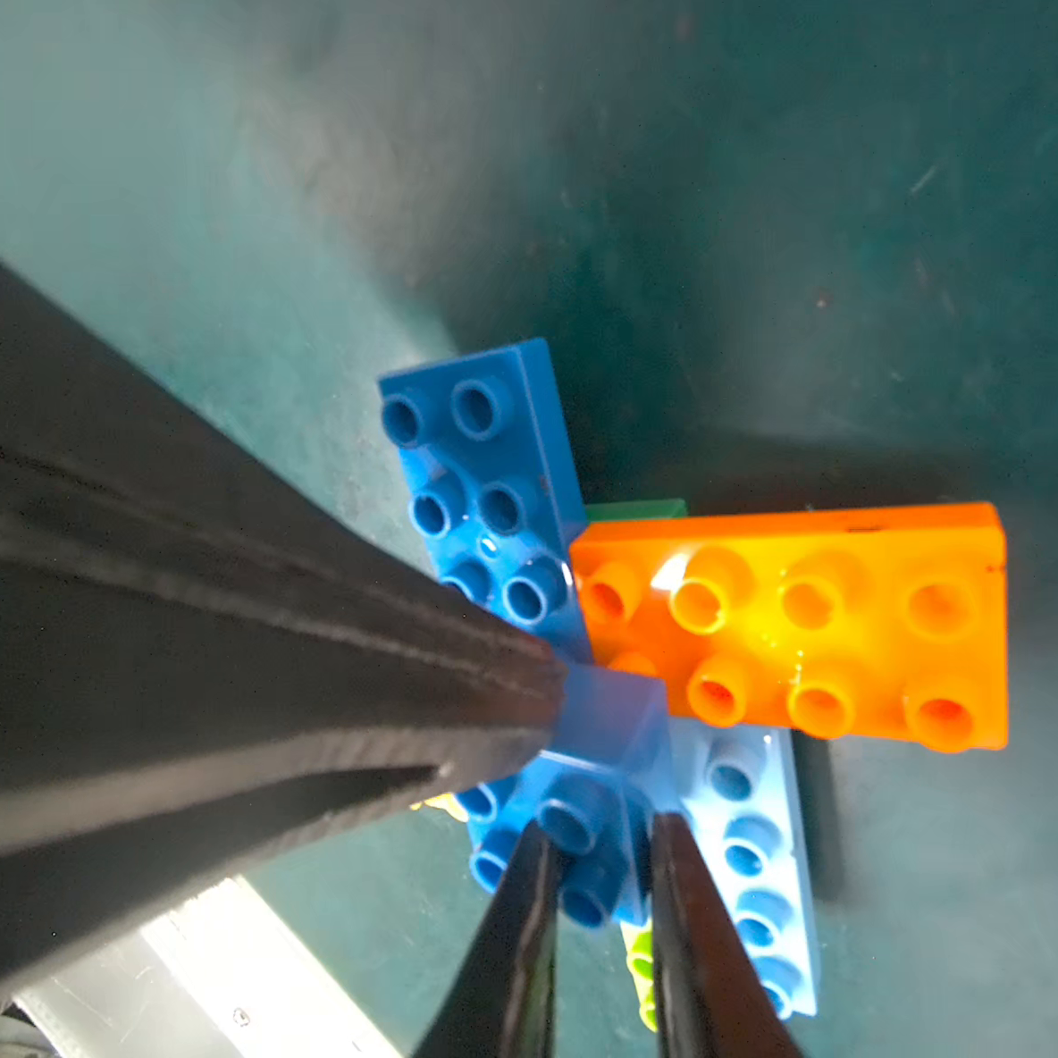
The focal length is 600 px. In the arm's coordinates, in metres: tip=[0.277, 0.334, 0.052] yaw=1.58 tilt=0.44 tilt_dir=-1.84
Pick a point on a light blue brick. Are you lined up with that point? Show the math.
Light blue brick: pixel (748, 850)
Where the gripper would land: (582, 860)
Gap right in the picture ≈ 0.023 m
Gap up in the picture ≈ -0.012 m
Picture right, in the arm's axes = (cos(yaw), sin(yaw)) = (cos(1.58), sin(1.58)) = (-0.009, 1.000)
Picture up, in the arm's axes = (-sin(yaw), cos(yaw)) = (-1.000, -0.009)
Move = gap right × picture right + gap up × picture up = 0.023 × (-0.009, 1.000) + (-0.012) × (-1.000, -0.009) = (0.012, 0.023) m
New position = tip + move = (0.277, 0.334) + (0.012, 0.023) = (0.289, 0.357) m
Length of the move = √(0.012² + 0.023²) = 0.026 m
Lined up (within 0.02 m)? 0.026 ≥ 0.02, so no
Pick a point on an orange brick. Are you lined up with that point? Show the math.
Orange brick: pixel (806, 626)
Where the gripper would land: (582, 860)
Gap right in the picture ≈ 0.027 m
Gap up in the picture ≈ 0.037 m
Picture right, in the arm's axes = (cos(yaw), sin(yaw)) = (cos(1.58), sin(1.58)) = (-0.009, 1.000)
Picture up, in the arm's axes = (-sin(yaw), cos(yaw)) = (-1.000, -0.009)
Move = gap right × picture right + gap up × picture up = 0.027 × (-0.009, 1.000) + 0.037 × (-1.000, -0.009) = (-0.037, 0.027) m
New position = tip + move = (0.277, 0.334) + (-0.037, 0.027) = (0.240, 0.361) m
Length of the move = √((-0.037)² + 0.027²) = 0.046 m
Lined up (within 0.02 m)? 0.046 ≥ 0.02, so no
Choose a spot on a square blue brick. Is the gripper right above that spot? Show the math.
Square blue brick: pixel (614, 720)
Where the gripper would land: (582, 860)
Gap right in the picture ≈ 0.002 m
Gap up in the picture ≈ 0.021 m
Picture right, in the arm's axes = (cos(yaw), sin(yaw)) = (cos(1.58), sin(1.58)) = (-0.009, 1.000)
Picture up, in the arm's axes = (-sin(yaw), cos(yaw)) = (-1.000, -0.009)
Move = gap right × picture right + gap up × picture up = 0.002 × (-0.009, 1.000) + 0.021 × (-1.000, -0.009) = (-0.021, 0.002) m
New position = tip + move = (0.277, 0.334) + (-0.021, 0.002) = (0.256, 0.336) m
Length of the move = √((-0.021)² + 0.002²) = 0.021 m
Lined up (within 0.02 m)? 0.021 ≥ 0.02, so no
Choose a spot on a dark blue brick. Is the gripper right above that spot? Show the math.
Dark blue brick: pixel (480, 470)
Where the gripper would land: (582, 860)
Gap right in the picture ≈ -0.030 m
Gap up in the picture ≈ 0.051 m
Picture right, in the arm's axes = (cos(yaw), sin(yaw)) = (cos(1.58), sin(1.58)) = (-0.009, 1.000)
Picture up, in the arm's axes = (-sin(yaw), cos(yaw)) = (-1.000, -0.009)
Move = gap right × picture right + gap up × picture up = -0.030 × (-0.009, 1.000) + 0.051 × (-1.000, -0.009) = (-0.051, -0.030) m
New position = tip + move = (0.277, 0.334) + (-0.051, -0.030) = (0.226, 0.304) m
Length of the move = √((-0.051)² + (-0.030)²) = 0.059 m
Lined up (within 0.02 m)? 0.059 ≥ 0.02, so no
